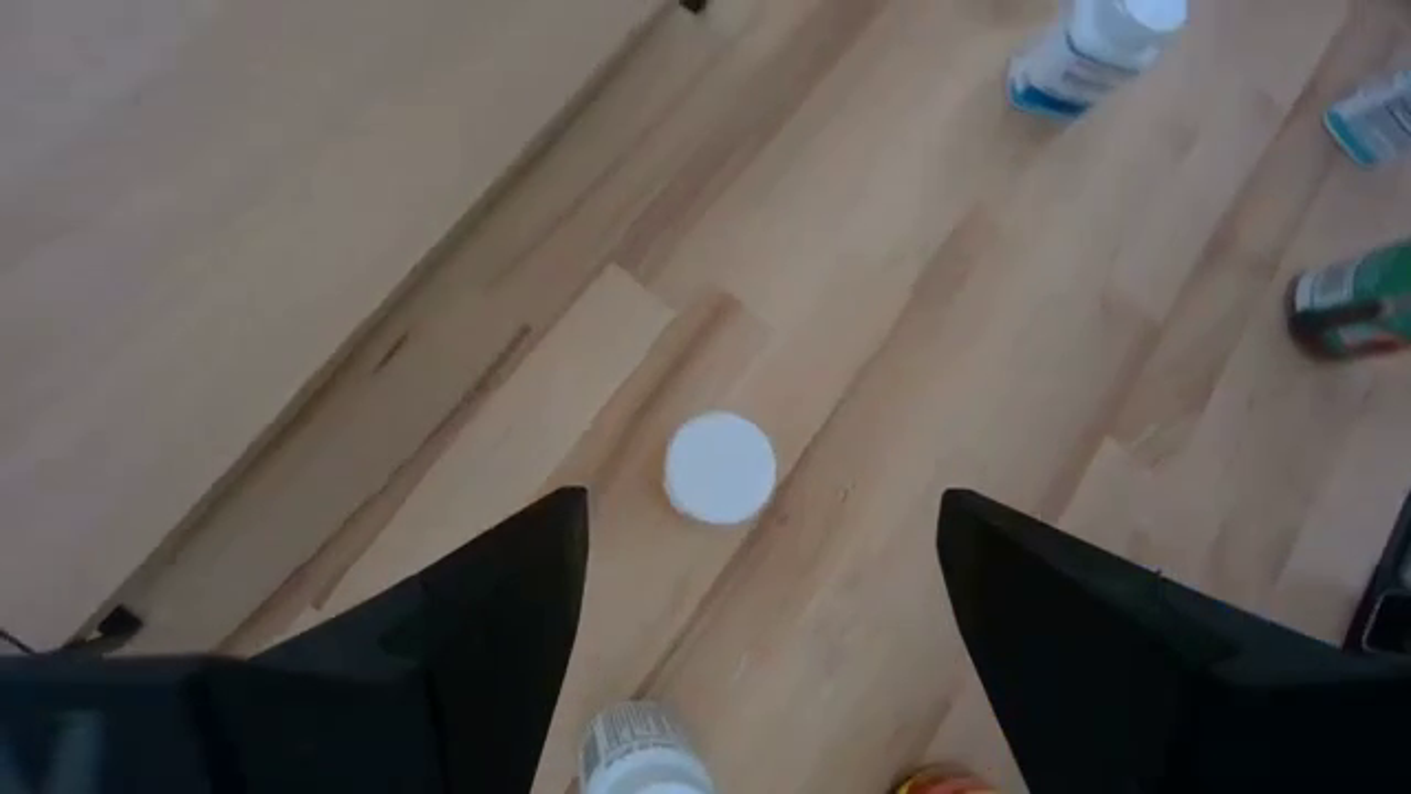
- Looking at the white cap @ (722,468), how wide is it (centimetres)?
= 4.5
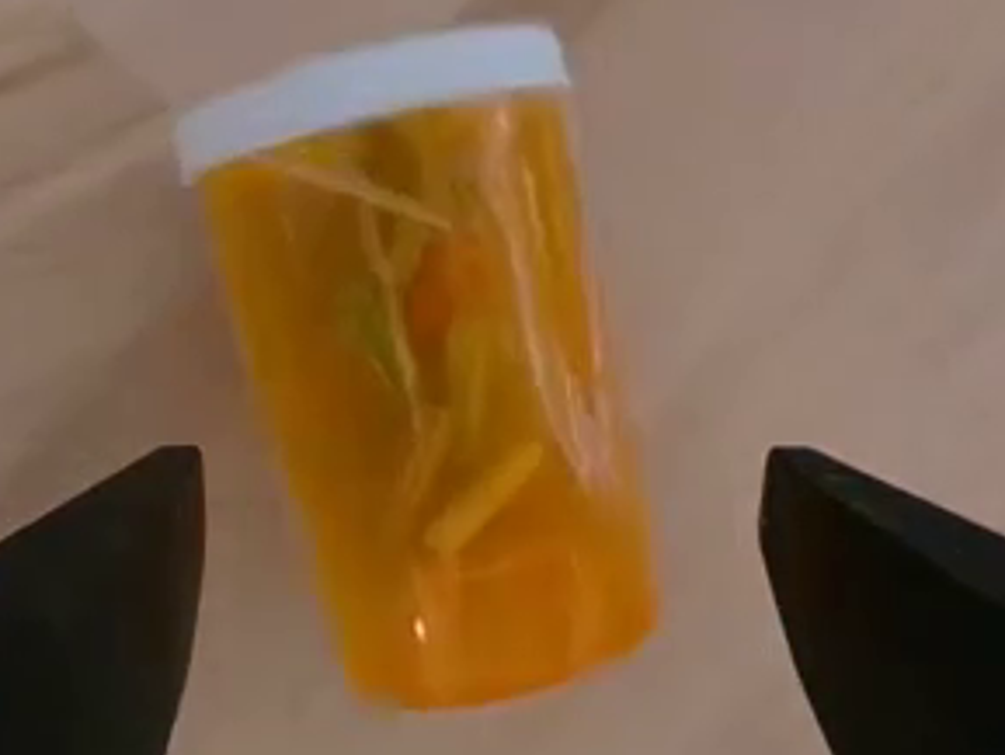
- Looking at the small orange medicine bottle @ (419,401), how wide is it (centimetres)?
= 3.7
